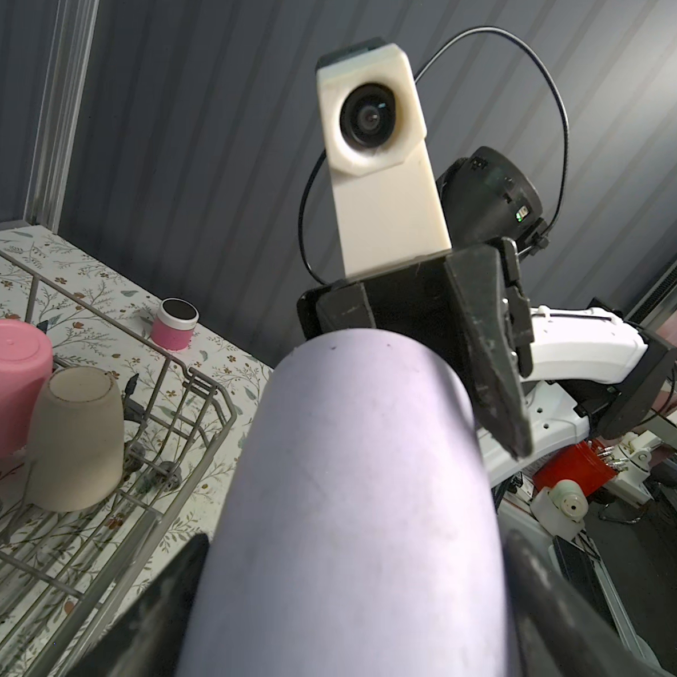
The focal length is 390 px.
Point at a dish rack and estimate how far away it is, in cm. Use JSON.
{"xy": [24, 601], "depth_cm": 31.9}
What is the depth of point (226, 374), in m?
0.66
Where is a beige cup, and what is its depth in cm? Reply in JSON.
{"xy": [77, 423], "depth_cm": 31.3}
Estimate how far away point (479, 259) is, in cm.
14.8
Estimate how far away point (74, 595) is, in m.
0.34
